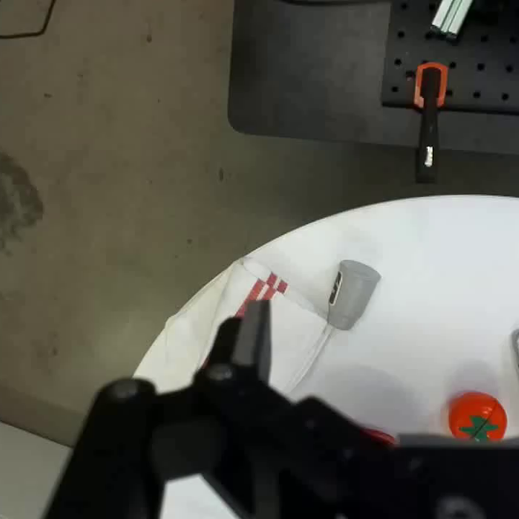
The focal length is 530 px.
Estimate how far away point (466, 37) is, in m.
0.508
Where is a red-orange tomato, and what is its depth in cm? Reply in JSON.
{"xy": [476, 416], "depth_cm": 55.9}
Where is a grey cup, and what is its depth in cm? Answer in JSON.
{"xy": [354, 291], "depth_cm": 58.3}
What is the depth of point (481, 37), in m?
0.509
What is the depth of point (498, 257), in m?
0.568
